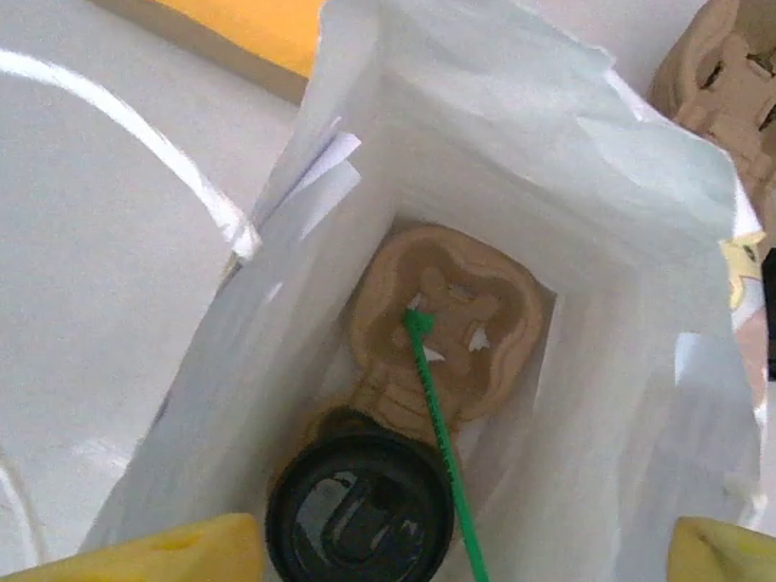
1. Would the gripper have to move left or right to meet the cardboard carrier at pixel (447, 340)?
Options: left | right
left
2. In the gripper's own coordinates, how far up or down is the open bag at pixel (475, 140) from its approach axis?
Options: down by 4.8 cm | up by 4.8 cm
up by 4.8 cm
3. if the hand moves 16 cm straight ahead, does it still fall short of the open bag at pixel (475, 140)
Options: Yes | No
No
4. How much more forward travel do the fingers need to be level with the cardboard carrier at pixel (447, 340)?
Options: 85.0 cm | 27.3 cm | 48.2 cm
27.3 cm
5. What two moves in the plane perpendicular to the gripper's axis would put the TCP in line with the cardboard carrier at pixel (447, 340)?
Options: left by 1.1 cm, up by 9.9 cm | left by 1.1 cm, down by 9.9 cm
left by 1.1 cm, down by 9.9 cm
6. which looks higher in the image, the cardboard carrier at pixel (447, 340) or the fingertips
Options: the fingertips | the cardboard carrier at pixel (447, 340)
the cardboard carrier at pixel (447, 340)
